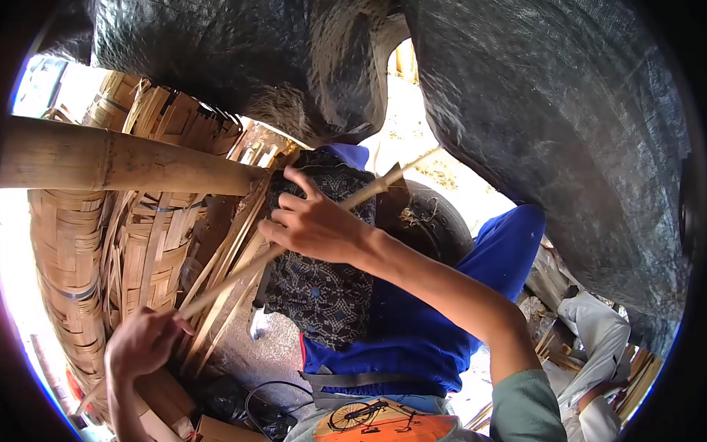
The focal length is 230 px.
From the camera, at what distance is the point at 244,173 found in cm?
46.6

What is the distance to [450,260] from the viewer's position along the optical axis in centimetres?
67.0

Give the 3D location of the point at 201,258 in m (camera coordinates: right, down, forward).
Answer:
(-0.487, 0.128, 0.609)

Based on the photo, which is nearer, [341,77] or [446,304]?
[446,304]

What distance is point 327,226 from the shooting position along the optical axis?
0.254m

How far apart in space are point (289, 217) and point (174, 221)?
0.392m

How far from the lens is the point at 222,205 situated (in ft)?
1.987

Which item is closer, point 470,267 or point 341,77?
point 470,267

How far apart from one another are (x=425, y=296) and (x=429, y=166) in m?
0.810

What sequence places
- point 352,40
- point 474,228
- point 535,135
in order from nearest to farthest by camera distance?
1. point 535,135
2. point 352,40
3. point 474,228

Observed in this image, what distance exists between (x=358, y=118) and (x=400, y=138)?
501 millimetres

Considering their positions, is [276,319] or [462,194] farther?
[462,194]

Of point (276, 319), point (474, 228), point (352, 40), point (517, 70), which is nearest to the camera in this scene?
point (517, 70)

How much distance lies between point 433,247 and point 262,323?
22.50 inches

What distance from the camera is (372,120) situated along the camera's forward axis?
64.3 centimetres

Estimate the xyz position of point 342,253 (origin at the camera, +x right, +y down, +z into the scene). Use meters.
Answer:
(-0.012, 0.038, 0.265)

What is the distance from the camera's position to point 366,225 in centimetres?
27.5

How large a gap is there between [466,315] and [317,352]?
28.1 centimetres

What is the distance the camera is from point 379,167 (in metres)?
1.094

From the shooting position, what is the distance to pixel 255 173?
19.75 inches

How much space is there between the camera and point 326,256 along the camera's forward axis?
0.865 feet

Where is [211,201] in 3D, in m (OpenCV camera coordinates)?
(-0.445, -0.056, 0.615)

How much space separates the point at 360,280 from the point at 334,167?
0.212 m
